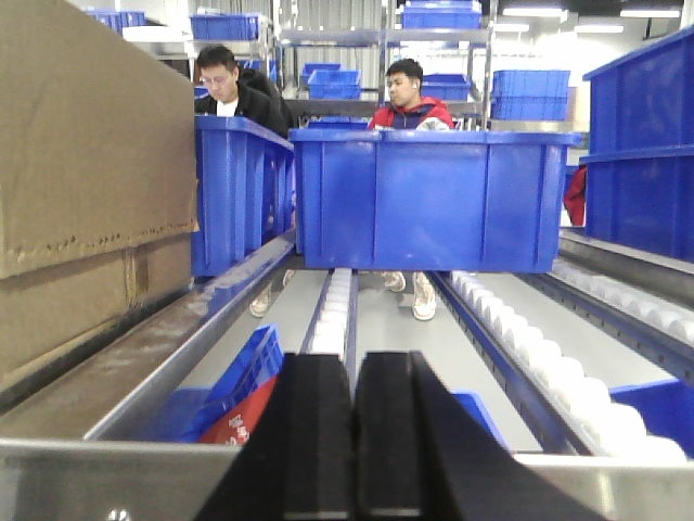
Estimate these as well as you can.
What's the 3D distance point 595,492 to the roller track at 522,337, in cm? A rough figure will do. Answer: ~21 centimeters
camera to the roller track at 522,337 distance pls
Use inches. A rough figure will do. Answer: ~16 inches
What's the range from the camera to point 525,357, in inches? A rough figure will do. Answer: ~15 inches
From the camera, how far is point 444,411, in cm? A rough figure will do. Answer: ~9 centimeters
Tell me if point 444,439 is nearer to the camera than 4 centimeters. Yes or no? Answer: No
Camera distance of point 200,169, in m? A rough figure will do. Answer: ~0.55 meters
